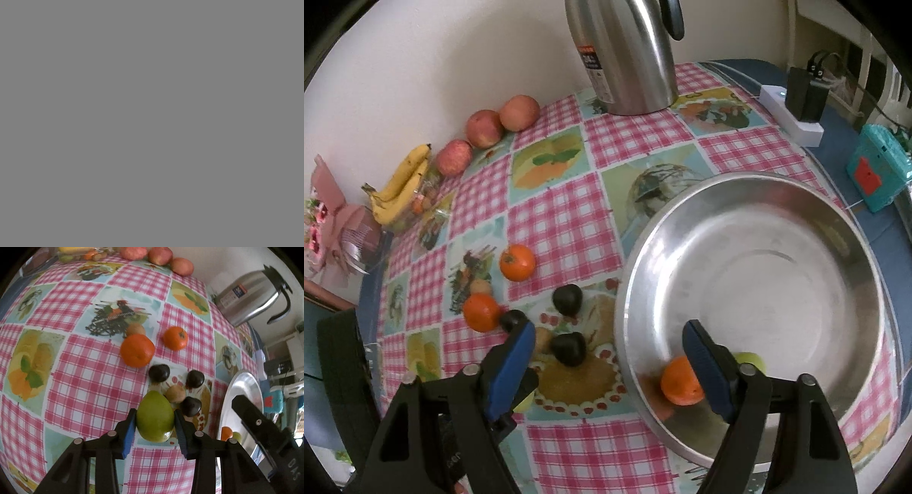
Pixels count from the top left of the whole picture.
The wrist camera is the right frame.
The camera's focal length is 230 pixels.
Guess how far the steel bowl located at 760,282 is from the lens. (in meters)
0.160 m
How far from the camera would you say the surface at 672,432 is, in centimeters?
11.4 cm
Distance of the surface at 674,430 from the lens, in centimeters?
11.7 cm
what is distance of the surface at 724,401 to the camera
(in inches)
2.3 in
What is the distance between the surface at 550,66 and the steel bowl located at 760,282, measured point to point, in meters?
0.459 m
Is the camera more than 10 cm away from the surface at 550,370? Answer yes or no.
Yes
